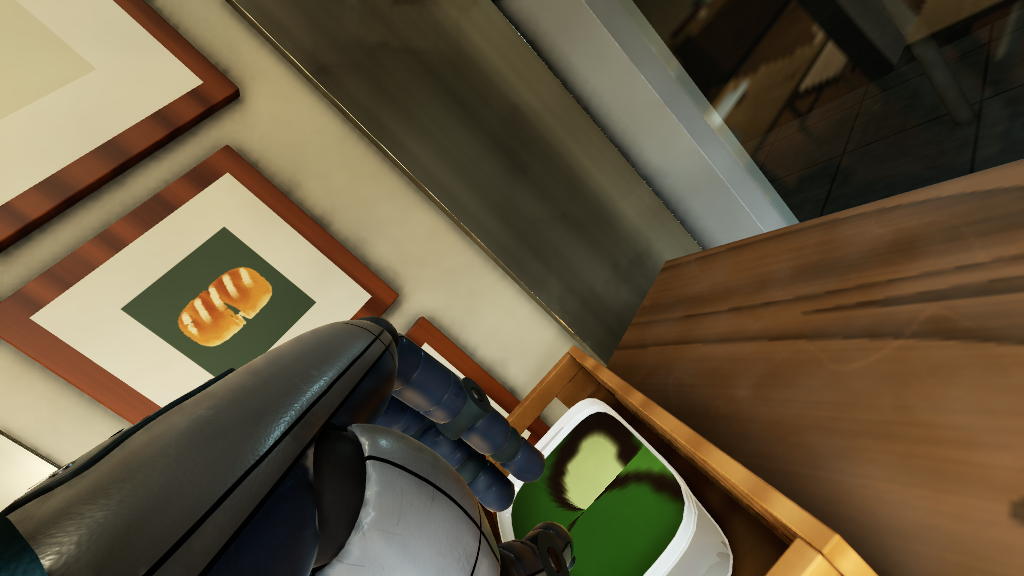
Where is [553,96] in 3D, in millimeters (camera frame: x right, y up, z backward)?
(72, 330, -750)

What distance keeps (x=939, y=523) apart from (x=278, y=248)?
566 millimetres

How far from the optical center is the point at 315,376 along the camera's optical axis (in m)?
0.085

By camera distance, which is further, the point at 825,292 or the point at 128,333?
the point at 128,333

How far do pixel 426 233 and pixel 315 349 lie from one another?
1.747 ft

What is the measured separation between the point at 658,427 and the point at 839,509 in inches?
3.18

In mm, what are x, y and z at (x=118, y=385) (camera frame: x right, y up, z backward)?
(-379, -94, -419)

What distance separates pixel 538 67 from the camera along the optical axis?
745mm

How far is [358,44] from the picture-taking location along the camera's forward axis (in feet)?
1.964

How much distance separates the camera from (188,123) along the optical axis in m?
0.486

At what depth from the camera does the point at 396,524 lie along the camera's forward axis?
74 mm

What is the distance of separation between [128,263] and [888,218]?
65.3cm

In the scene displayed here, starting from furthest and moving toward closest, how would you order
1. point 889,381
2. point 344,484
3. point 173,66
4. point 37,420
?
point 173,66 > point 37,420 > point 889,381 > point 344,484

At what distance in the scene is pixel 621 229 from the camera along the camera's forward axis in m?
0.773

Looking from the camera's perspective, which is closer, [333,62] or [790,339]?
[790,339]

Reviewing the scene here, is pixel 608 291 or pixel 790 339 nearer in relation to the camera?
pixel 790 339

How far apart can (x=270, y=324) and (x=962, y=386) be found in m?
0.554

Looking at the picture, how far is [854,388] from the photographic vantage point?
0.736ft

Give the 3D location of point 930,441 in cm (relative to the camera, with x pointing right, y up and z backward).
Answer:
(17.8, -6.5, -18.5)

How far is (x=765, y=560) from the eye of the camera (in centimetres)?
19.3

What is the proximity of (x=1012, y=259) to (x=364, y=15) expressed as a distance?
0.705m

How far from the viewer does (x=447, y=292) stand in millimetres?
613

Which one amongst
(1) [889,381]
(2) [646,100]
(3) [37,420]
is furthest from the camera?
(2) [646,100]
